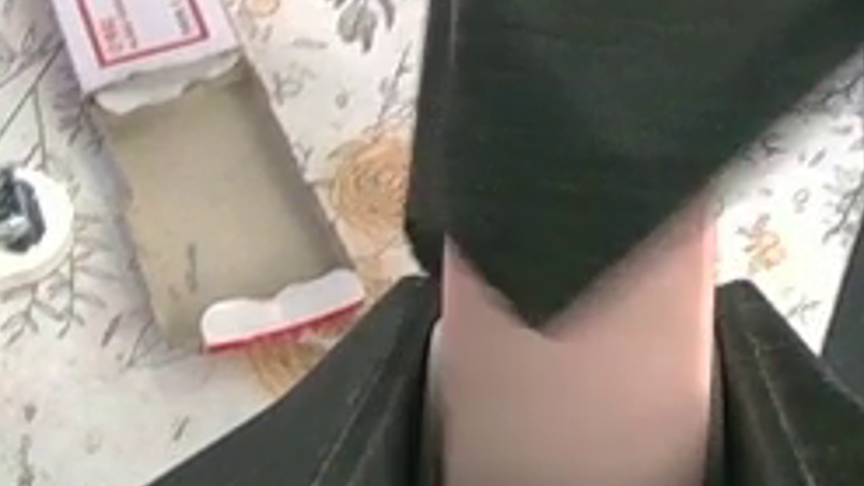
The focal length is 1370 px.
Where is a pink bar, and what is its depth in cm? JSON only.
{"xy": [578, 424], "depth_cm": 11.2}
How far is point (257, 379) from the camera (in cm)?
30.2
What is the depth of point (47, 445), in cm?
28.5
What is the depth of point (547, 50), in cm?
7.8
